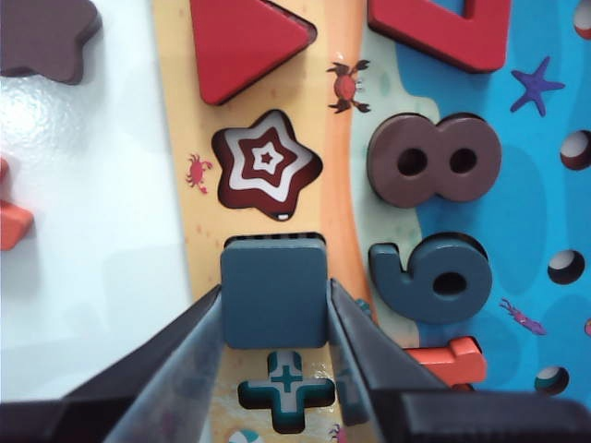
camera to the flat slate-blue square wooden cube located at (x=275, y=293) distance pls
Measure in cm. 12.6 cm
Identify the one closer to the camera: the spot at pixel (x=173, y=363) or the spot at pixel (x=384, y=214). The spot at pixel (x=173, y=363)
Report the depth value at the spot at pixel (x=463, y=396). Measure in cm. 6.1 cm
